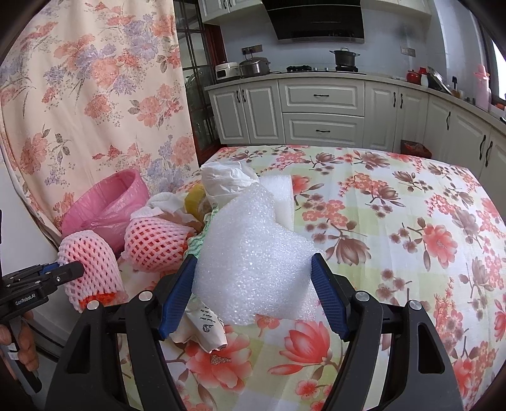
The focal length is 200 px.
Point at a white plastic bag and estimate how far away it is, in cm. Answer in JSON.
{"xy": [224, 180], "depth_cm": 21.4}
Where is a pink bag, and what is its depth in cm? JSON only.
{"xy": [88, 213], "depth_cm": 39.3}
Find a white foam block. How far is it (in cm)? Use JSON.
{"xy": [253, 266], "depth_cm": 9.9}
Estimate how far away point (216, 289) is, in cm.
9.3
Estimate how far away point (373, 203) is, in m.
0.29
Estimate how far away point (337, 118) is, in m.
1.42
